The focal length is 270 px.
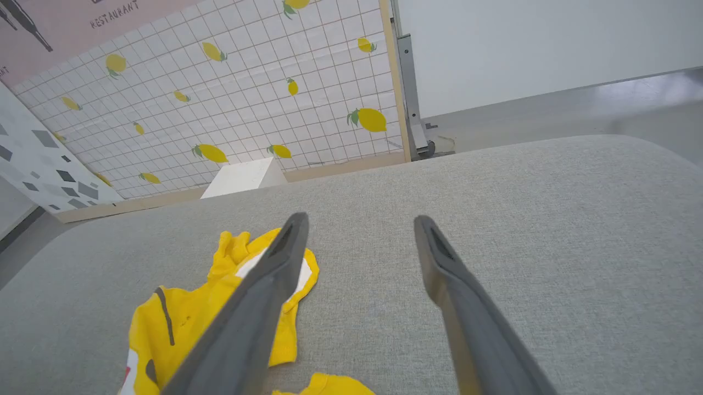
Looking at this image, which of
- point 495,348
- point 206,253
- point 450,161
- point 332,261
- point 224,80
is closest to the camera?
point 495,348

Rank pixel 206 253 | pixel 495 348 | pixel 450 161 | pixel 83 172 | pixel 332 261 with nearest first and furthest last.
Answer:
pixel 495 348 → pixel 332 261 → pixel 206 253 → pixel 450 161 → pixel 83 172

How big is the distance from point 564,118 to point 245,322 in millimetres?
1196

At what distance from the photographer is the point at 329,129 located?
0.884 meters

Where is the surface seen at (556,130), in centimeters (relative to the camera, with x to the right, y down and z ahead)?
(68.5, -22.0, 89.6)

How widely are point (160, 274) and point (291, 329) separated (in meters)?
0.218

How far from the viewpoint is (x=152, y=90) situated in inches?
32.39

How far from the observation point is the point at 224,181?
93.9cm

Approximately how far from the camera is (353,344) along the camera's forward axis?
21.7 centimetres

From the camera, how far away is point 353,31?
690 mm

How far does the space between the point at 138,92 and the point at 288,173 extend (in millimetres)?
534

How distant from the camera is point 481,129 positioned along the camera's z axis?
1.011 meters

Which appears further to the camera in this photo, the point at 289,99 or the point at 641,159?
the point at 289,99

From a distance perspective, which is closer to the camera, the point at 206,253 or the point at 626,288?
the point at 626,288

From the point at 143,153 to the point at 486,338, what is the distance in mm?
1256

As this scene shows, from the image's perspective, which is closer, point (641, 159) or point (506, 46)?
point (641, 159)

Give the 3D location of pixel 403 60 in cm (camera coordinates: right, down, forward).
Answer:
(16.8, -44.4, 88.1)

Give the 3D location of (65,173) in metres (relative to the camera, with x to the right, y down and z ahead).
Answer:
(-1.214, -0.094, 1.088)

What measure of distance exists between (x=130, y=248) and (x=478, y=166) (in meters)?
0.511

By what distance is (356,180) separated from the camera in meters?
0.395

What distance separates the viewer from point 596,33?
0.806 m

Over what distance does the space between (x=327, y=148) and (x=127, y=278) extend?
684mm

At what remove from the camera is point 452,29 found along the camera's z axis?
0.835m
